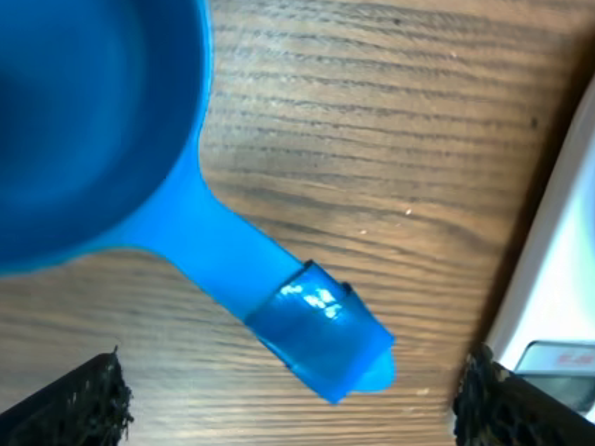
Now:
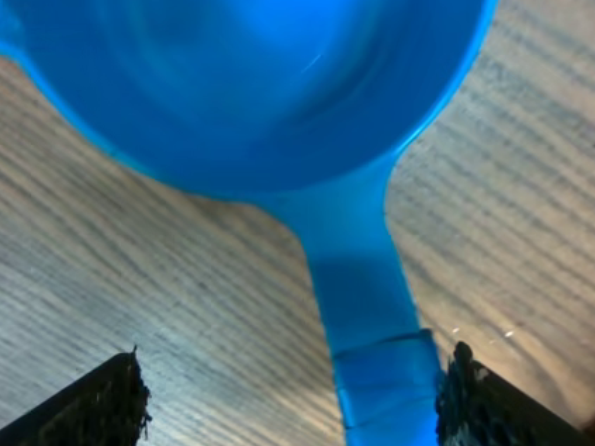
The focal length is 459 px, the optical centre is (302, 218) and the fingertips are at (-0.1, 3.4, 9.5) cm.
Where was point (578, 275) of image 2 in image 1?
[439, 135]
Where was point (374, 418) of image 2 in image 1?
[306, 348]
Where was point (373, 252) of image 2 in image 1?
[226, 231]
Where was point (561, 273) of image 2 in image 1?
[425, 141]
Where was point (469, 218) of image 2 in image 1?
[323, 137]
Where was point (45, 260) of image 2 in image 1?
out of view
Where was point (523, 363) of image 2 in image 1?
[432, 228]
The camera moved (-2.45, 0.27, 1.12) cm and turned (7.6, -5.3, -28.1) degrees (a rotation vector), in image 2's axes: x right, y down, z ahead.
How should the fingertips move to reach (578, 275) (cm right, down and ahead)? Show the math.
Same point in image 1: (439, 135)
Lens distortion: small
Without the rotation = (439, 135) rotated by (-7.6, 5.3, 28.1) degrees = (493, 279)
Disparity in x = 493 - 578 = -85 px
Pixels from centre = 493 - 302 = 191 px
Depth = (focal length * move right - pixels from centre * move ahead) / disparity = (459 * (-2.45) - 191 * 1.12) / (-85) = (-1124.55 - 213.92) / (-85) = -1338.47 / (-85) = 15.7 cm
Right of the camera = (x - centre x) * depth / focal length = (578 - 302) * 15.7 / 459 = 9.4 cm
Down from the camera = (y - centre y) * depth / focal length = (275 - 218) * 15.7 / 459 = 1.9 cm
Offset = (right, down, depth) - fingertips = (9.4, 1.9, 15.7) - (-0.1, 3.4, 9.5) = (9.5, -1.5, 6.2) cm
Between the fingers? no
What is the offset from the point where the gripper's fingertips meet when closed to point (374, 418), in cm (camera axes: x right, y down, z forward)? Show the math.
Same point in image 1: (306, 348)
Lens distortion: small
Without the rotation = (306, 348) rotated by (-7.6, 5.3, 28.1) degrees = (268, 410)
Disparity in x = 268 - 374 = -106 px
Pixels from centre = 268 - 302 = -34 px
Depth = (focal length * move right - pixels from centre * move ahead) / disparity = (459 * (-2.45) - (-34) * 1.12) / (-106) = (-1124.55 - (-38.08)) / (-106) = -1086.47 / (-106) = 10.2 cm
Right of the camera = (x - centre x) * depth / focal length = (374 - 302) * 10.2 / 459 = 1.6 cm
Down from the camera = (y - centre y) * depth / focal length = (418 - 218) * 10.2 / 459 = 4.4 cm
Offset = (right, down, depth) - fingertips = (1.6, 4.4, 10.2) - (-0.1, 3.4, 9.5) = (1.7, 1.0, 0.7) cm
Between the fingers? maybe
